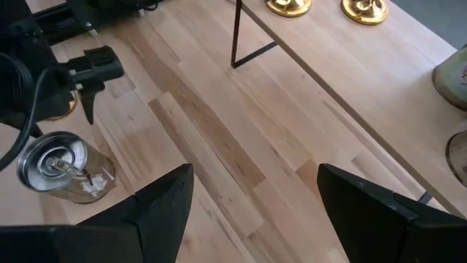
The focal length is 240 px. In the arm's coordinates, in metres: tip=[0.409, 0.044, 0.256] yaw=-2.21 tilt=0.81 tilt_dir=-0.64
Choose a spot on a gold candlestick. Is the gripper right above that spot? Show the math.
Gold candlestick: at (367, 11)
Spot straight below the gripper: (245, 223)
Gap right in the picture ≈ 0.172 m
Gap up in the picture ≈ 0.270 m
Picture right, in the arm's axes = (cos(yaw), sin(yaw)) = (cos(-2.21), sin(-2.21)) = (-0.597, -0.803)
Picture up, in the arm's axes = (-sin(yaw), cos(yaw)) = (0.803, -0.597)
Move = gap right · picture right + gap up · picture up = 0.172 · (-0.597, -0.803) + 0.270 · (0.803, -0.597) = (0.114, -0.299) m
New position = tip + move = (0.409, 0.044) + (0.114, -0.299) = (0.523, -0.255) m
Distance to move = √(0.114² + (-0.299)²) = 0.320 m
Lined up (within 0.02 m)? 0.320 ≥ 0.02, so no
